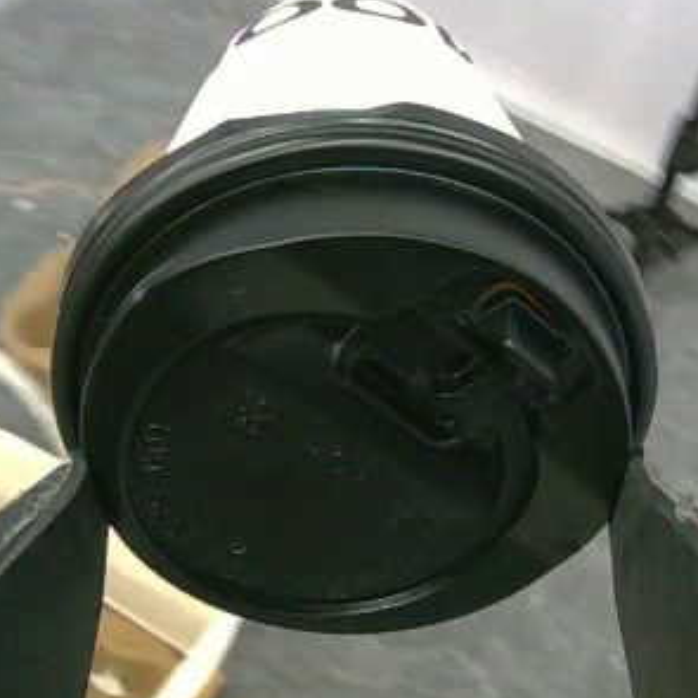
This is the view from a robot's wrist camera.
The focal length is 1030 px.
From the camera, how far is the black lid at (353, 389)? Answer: 5.0 inches
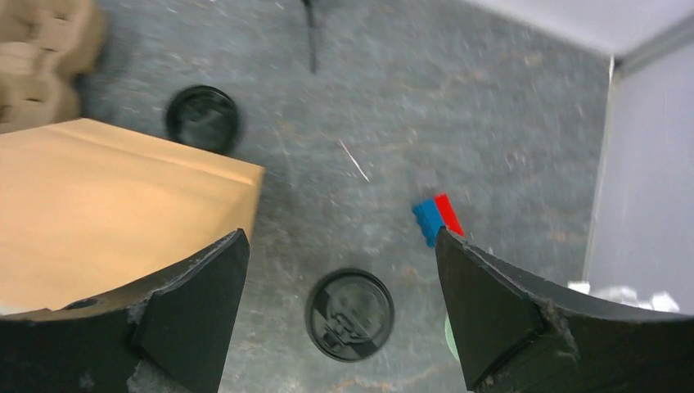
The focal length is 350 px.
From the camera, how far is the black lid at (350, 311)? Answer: 13.5 inches
